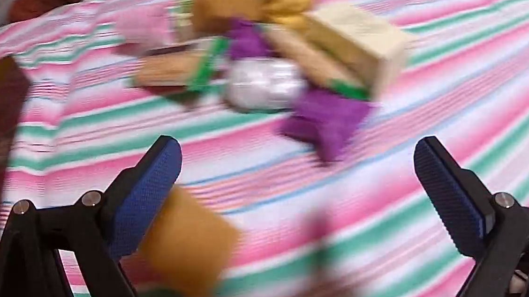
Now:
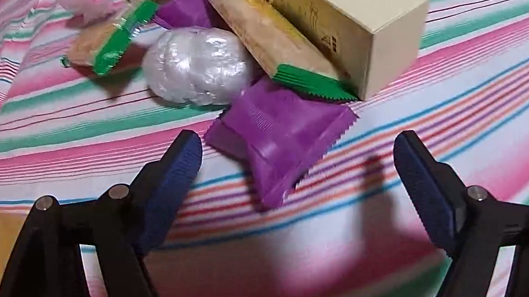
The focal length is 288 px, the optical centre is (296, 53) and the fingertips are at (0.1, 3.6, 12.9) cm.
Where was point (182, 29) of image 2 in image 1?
[248, 58]
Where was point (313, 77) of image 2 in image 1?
[349, 86]
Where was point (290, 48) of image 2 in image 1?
[333, 70]
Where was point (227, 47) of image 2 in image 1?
[288, 70]
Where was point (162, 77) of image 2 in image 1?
[242, 93]
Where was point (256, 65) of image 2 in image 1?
[309, 80]
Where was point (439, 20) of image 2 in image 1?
[417, 47]
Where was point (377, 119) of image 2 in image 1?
[384, 110]
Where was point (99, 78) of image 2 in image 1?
[172, 95]
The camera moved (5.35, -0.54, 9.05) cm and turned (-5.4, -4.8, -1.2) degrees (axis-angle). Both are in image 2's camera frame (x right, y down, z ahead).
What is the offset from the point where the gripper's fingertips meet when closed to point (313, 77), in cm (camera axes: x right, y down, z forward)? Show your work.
Same point in image 1: (349, 86)
Lens distortion: small
Without the rotation = (349, 86) rotated by (5.4, 4.8, 1.2) degrees = (374, 60)
Disparity in x = 374 - 313 = 61 px
Pixels from centre = 374 - 296 = 78 px
Depth = (focal length × move right - pixels from centre × move ahead) / disparity = (288 × 5.35 - 78 × 9.05) / 61 = (1540.8 - 705.9) / 61 = 834.9 / 61 = 13.7 cm
Right of the camera = (x - centre x) × depth / focal length = (313 - 296) × 13.7 / 288 = 0.8 cm
Down from the camera = (y - centre y) × depth / focal length = (77 - 53) × 13.7 / 288 = 1.1 cm
From the fingertips = (right, down, depth) - fingertips = (0.8, 1.1, 13.7) - (0.1, 3.6, 12.9) = (0.7, -2.5, 0.8) cm
Between the fingers? no
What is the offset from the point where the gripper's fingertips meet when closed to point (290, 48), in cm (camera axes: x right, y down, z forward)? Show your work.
Same point in image 1: (333, 70)
Lens distortion: small
Without the rotation = (333, 70) rotated by (5.4, 4.8, 1.2) degrees = (358, 44)
Disparity in x = 358 - 290 = 68 px
Pixels from centre = 358 - 296 = 62 px
Depth = (focal length × move right - pixels from centre × move ahead) / disparity = (288 × 5.35 - 62 × 9.05) / 68 = (1540.8 - 561.1) / 68 = 979.7 / 68 = 14.4 cm
Right of the camera = (x - centre x) × depth / focal length = (290 - 296) × 14.4 / 288 = -0.3 cm
Down from the camera = (y - centre y) × depth / focal length = (48 - 53) × 14.4 / 288 = -0.2 cm
From the fingertips = (right, down, depth) - fingertips = (-0.3, -0.2, 14.4) - (0.1, 3.6, 12.9) = (-0.4, -3.8, 1.5) cm
Between the fingers? no
